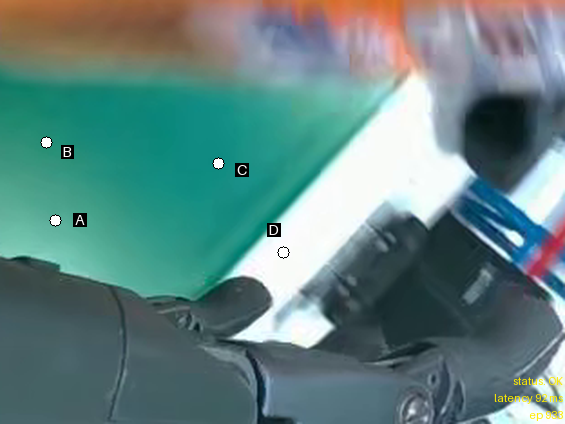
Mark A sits 0.500 m from the camera.
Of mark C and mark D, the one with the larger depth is mark D.
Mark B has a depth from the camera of 0.452 m.
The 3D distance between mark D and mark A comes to 0.359 m.
